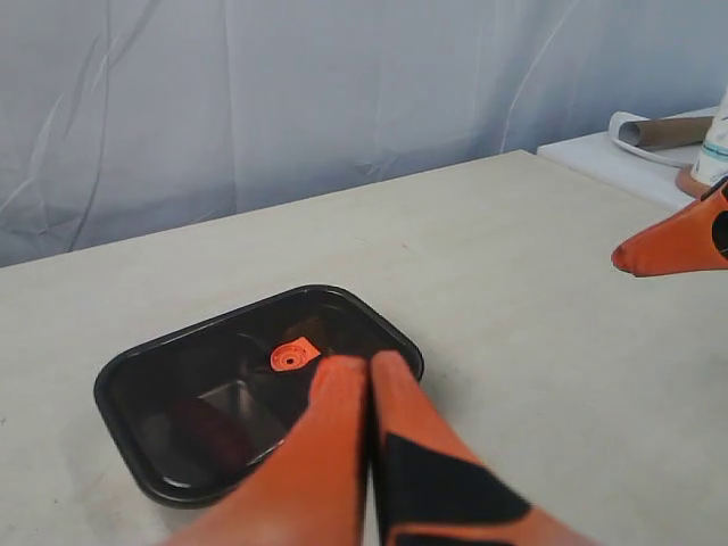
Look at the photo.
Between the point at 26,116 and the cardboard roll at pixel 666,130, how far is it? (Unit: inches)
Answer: approx. 41.8 inches
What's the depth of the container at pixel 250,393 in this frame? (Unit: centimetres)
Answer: approx. 48.5 centimetres
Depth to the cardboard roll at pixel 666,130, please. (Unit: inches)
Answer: approx. 42.8 inches
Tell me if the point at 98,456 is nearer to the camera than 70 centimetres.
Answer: yes
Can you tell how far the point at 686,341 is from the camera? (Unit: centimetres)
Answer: approx. 61.4 centimetres
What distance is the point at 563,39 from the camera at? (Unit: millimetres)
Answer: approx. 1054 millimetres
